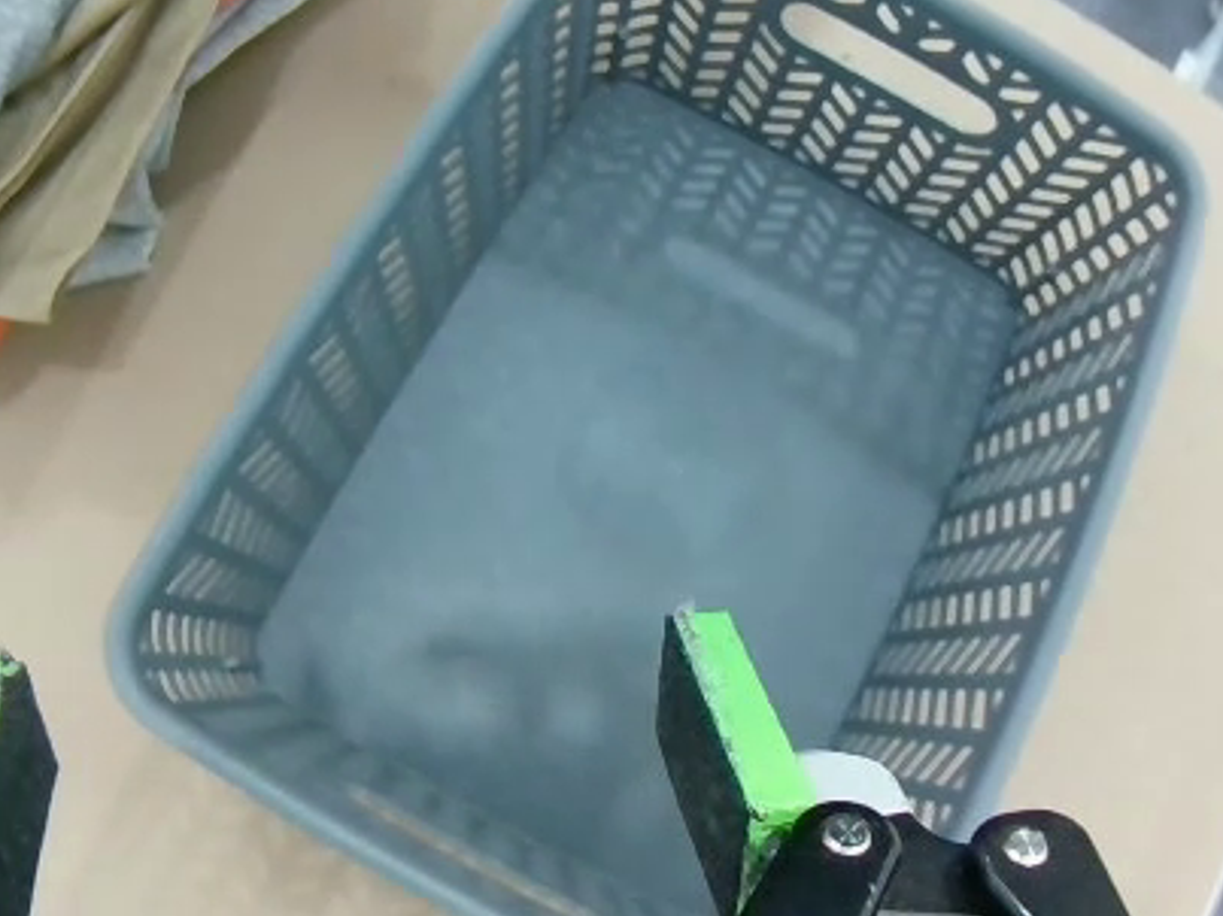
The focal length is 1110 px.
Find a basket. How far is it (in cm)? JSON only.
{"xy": [778, 341], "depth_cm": 42.0}
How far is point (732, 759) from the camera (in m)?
0.107
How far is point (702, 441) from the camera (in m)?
0.408
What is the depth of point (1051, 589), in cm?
28.7
